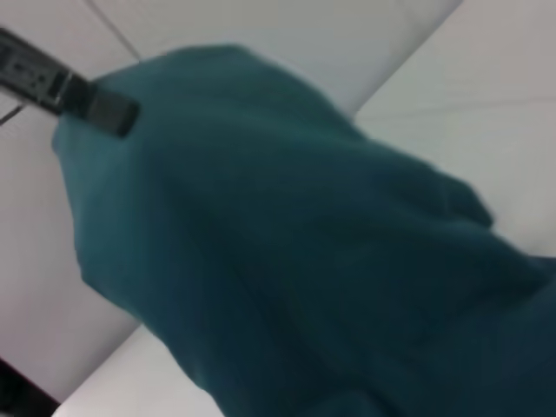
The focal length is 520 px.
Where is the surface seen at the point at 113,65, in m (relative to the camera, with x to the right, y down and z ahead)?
(-0.231, -0.198, 0.723)

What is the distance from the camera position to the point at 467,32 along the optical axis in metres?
0.791

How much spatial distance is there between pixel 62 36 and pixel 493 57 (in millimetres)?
551

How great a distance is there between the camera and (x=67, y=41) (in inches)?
27.55

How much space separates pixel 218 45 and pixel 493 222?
0.510 metres

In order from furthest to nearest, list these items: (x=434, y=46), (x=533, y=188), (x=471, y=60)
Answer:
(x=434, y=46) > (x=471, y=60) > (x=533, y=188)

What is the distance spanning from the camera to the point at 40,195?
0.708 m

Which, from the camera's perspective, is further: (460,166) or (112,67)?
(112,67)

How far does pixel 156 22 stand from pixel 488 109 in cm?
45.9

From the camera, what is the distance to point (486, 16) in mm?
790

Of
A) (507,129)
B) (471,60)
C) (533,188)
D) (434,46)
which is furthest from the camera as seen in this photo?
(434,46)

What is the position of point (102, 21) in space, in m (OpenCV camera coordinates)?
(-0.241, -0.254, 0.713)

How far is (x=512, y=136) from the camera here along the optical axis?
48.1cm

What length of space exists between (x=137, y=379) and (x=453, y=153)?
42.9 centimetres

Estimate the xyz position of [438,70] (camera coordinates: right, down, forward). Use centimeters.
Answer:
(21.8, -19.6, 74.3)

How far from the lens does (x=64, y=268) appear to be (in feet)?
2.396

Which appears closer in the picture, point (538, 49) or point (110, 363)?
point (538, 49)

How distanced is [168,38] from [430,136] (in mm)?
393

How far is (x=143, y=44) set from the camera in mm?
735

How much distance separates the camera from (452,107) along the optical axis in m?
0.619

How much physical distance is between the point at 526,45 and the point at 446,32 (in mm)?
261

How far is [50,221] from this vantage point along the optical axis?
2.351 ft
